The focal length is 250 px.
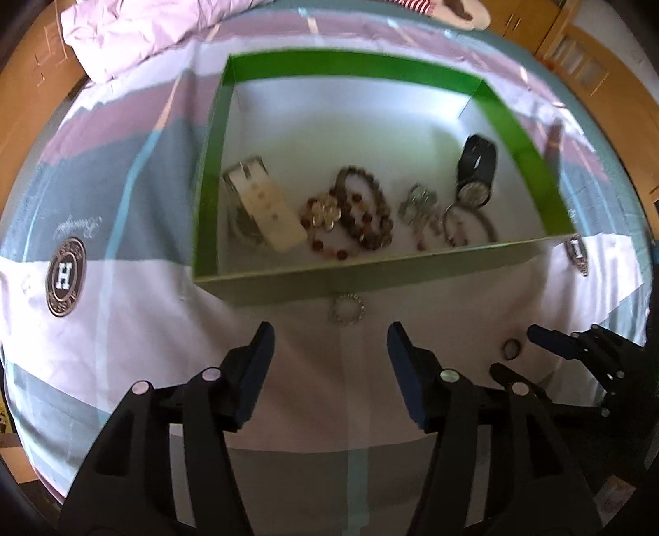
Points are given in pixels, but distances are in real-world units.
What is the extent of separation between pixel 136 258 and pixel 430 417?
0.216m

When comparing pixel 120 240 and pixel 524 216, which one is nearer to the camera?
pixel 120 240

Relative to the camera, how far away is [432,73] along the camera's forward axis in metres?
0.193

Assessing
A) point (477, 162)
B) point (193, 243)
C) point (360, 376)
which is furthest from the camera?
point (477, 162)

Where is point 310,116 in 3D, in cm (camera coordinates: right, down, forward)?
(-1.9, -14.7, 22.4)

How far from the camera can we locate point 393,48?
318mm

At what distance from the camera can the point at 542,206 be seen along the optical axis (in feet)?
0.555

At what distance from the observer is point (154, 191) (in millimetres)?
180

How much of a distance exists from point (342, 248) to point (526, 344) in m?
0.191

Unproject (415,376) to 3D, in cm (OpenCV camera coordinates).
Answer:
(3.0, 3.9, 7.8)

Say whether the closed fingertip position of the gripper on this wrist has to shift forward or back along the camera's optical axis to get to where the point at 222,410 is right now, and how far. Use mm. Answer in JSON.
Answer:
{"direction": "back", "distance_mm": 69}

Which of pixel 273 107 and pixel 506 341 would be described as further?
pixel 273 107

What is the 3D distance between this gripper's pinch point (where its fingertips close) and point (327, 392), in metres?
0.053

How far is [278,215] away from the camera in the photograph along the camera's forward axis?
0.413ft

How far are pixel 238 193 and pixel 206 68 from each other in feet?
0.986

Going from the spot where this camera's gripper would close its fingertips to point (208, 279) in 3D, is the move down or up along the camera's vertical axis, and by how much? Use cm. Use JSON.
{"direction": "up", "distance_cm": 2.8}

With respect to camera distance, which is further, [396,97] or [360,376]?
[396,97]

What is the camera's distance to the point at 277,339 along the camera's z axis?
158 millimetres

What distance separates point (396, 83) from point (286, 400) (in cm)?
29.7

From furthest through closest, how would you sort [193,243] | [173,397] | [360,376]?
[360,376] → [193,243] → [173,397]

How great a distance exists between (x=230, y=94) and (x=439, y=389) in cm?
24.4

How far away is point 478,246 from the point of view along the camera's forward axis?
0.113 metres

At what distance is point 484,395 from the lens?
6.6 centimetres

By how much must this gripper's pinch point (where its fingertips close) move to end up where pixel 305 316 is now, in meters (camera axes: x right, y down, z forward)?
(-0.015, 0.001, 0.034)

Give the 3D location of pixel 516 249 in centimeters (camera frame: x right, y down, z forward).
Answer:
(12.2, -0.9, 13.3)

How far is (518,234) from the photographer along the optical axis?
205mm

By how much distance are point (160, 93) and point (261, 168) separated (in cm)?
28.0
